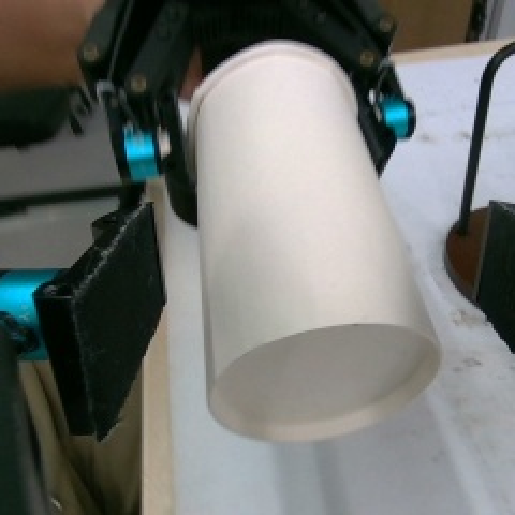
What's the overall length of the white paper cup at column 322, row 352? (in metres) Reply in plain English. Answer: It's 0.109 m long.
What's the grasp width for the white paper cup at column 322, row 352? (in metres) Reply in plain English. Answer: I'd put it at 0.046 m.
